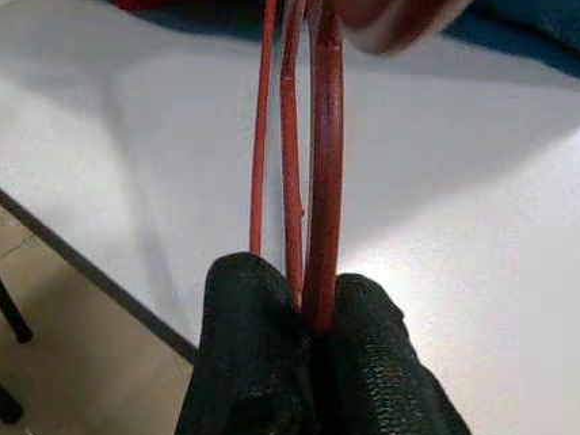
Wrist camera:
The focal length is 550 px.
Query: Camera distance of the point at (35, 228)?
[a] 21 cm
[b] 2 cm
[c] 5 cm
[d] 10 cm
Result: a
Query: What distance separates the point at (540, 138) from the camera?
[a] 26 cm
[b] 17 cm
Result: a
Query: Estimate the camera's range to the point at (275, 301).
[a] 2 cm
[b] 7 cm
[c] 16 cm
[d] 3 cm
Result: b
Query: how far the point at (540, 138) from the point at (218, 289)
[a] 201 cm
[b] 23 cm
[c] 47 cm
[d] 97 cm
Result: b
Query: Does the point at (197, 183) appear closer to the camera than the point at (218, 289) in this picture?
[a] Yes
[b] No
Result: b
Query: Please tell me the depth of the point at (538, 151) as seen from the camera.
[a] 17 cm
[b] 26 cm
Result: b
